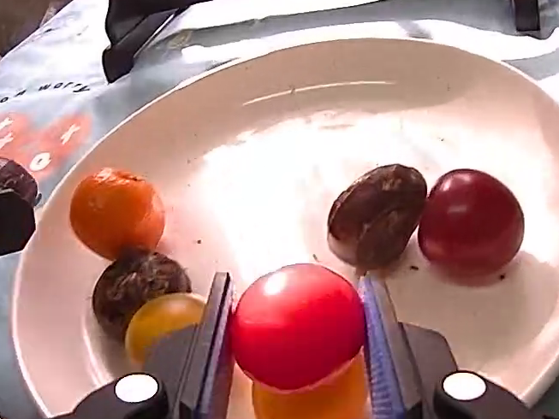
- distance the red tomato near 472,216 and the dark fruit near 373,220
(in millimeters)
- Straight line: 35 mm.
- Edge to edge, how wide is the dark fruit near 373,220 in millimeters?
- Looks like 30 mm.
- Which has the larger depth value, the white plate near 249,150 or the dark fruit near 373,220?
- The white plate is further away.
